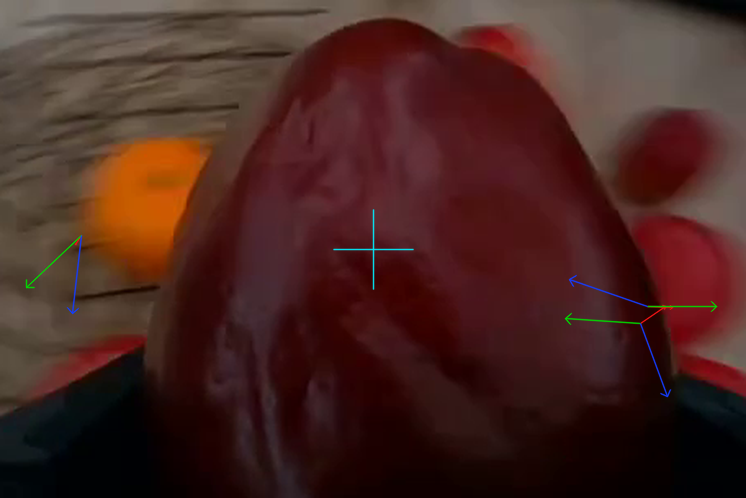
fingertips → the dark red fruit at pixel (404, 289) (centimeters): 5.0
